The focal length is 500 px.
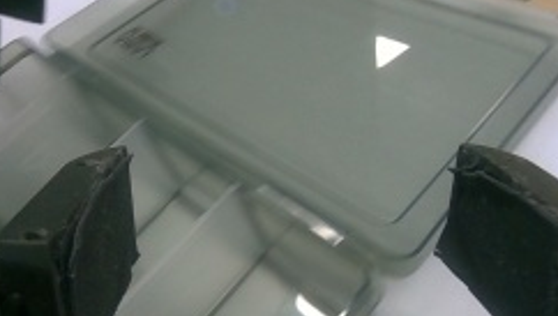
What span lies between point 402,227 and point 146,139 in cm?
9.4

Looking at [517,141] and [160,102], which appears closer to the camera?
[517,141]

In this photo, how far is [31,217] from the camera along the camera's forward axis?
75 millimetres

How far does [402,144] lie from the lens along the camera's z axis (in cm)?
19.3

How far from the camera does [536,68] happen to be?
7.93 inches

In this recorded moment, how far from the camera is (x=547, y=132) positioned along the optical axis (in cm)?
18.3

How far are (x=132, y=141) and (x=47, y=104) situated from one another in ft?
0.158

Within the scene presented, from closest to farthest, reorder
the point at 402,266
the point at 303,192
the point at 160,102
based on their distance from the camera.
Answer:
the point at 402,266
the point at 303,192
the point at 160,102

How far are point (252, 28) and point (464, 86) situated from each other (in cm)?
10.9

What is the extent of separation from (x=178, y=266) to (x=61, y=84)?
0.322 ft

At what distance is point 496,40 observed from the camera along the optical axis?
215 millimetres

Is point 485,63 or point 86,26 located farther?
point 86,26

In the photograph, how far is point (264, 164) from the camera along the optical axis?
0.202 metres

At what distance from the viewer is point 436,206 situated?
17.4 centimetres

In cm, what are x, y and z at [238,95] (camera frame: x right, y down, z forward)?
(-1.9, -2.8, 23.0)

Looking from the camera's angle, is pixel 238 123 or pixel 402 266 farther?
pixel 238 123

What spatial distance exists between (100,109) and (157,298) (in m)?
0.100

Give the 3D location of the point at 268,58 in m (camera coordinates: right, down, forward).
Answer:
(-0.005, -0.047, 0.241)

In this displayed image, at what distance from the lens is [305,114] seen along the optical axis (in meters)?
0.214

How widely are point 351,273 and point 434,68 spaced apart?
98mm

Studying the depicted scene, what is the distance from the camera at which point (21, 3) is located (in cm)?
21.4

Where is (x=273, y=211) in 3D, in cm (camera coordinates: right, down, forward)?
(-0.2, 1.7, 16.2)

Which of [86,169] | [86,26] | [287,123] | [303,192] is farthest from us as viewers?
[86,26]
